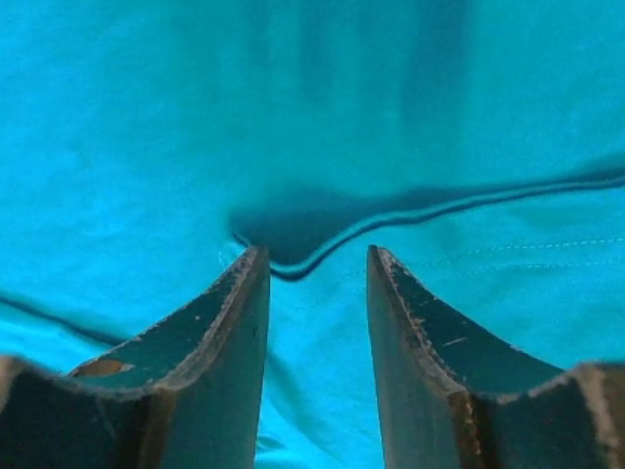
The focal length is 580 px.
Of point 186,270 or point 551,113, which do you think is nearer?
point 551,113

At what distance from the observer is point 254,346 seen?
0.365 ft

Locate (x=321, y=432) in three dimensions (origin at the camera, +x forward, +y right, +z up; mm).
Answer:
(226, 3, -75)

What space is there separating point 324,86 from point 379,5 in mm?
28

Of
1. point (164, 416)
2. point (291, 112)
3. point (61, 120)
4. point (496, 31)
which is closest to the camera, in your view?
point (164, 416)

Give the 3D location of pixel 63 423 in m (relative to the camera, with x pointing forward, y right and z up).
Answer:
(0.041, -0.017, -0.013)

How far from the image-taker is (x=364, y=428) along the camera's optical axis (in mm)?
219

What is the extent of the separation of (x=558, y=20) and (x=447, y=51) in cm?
2.8

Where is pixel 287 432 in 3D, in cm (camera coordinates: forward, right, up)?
(23.1, -1.0, -7.7)

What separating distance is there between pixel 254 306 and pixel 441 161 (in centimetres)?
7.7

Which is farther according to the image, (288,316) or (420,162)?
(288,316)

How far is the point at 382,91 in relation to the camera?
0.161 m

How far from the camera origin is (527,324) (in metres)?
0.178

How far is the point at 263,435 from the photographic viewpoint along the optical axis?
0.236 metres

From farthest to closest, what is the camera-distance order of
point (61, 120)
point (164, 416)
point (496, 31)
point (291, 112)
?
point (61, 120), point (291, 112), point (496, 31), point (164, 416)

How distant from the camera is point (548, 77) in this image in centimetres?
14.5

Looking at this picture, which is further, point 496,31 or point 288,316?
point 288,316

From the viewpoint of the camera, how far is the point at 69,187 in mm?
214

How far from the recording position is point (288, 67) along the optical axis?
0.167m

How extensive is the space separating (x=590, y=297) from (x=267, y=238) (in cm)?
10.1

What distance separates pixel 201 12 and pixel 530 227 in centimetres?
11.5

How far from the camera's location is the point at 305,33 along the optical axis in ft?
0.529

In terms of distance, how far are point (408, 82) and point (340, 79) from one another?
20 millimetres
